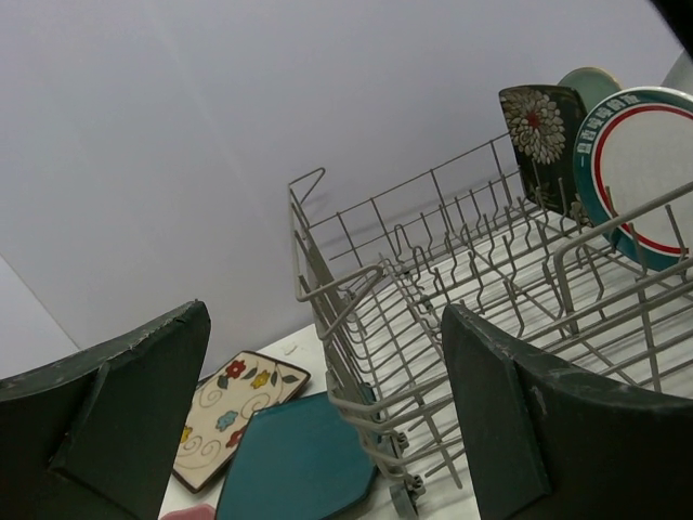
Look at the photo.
Is point (x=351, y=421) nearer than 60 cm to the camera or not? Return a boolean. true
Please determine how far apart point (x=351, y=421) and point (x=213, y=223) are. [centimeters] Tell me briefly. Between point (x=351, y=421) and point (x=213, y=223), the distance is 47 cm.
camera to point (x=96, y=300) distance pls
[centimeters] Tell me briefly. The camera is separated from point (x=96, y=300) by 70 cm.
I want to know how far point (x=630, y=274) is from the camera. [centimeters] Use a full sentence. The distance from the camera to point (x=630, y=274) comes out to 49 cm.
Estimate the distance that separates point (x=96, y=300) and point (x=230, y=52). [centimeters] Use a full sentence. The actual distance between point (x=96, y=300) and point (x=230, y=52) is close to 45 cm.
Distance, point (x=179, y=280) to point (x=263, y=402) in centimeters? Use a full sentence. The segment joining point (x=179, y=280) and point (x=263, y=402) has a length of 26 cm.
Determine whether point (x=179, y=280) or point (x=263, y=402) is closer to the camera. Use a full sentence. In the comparison between point (x=179, y=280) and point (x=263, y=402), the closer to the camera is point (x=263, y=402).
